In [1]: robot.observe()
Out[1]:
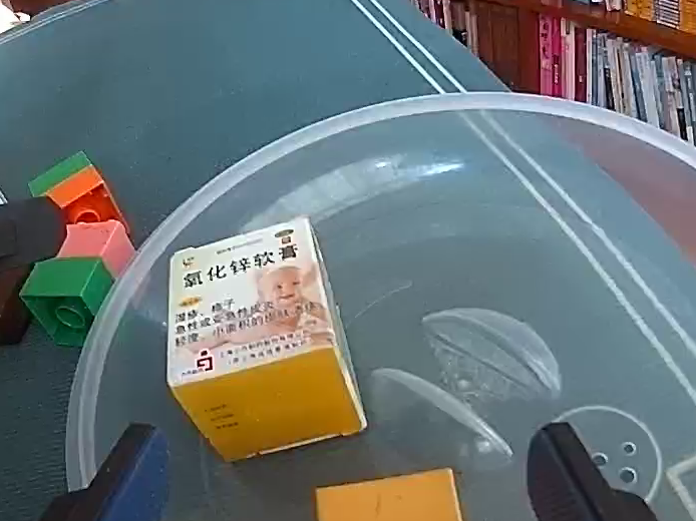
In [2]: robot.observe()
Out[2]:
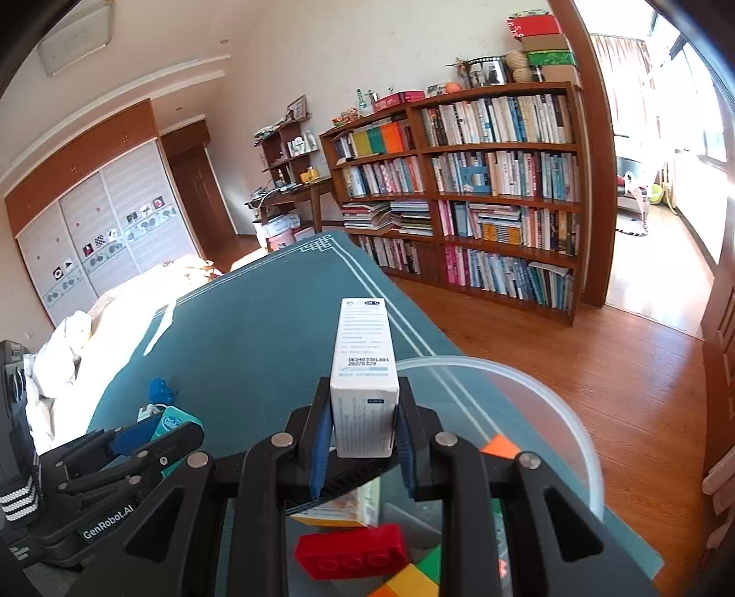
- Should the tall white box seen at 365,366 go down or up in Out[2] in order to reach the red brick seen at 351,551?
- Down.
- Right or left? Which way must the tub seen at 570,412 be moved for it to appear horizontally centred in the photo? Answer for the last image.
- Left.
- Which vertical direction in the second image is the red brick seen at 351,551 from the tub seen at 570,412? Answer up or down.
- Down.
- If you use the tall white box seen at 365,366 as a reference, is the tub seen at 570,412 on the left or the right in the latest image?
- Right.
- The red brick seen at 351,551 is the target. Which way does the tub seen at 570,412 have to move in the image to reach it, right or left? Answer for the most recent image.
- Left.
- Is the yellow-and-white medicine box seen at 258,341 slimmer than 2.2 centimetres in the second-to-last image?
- No.
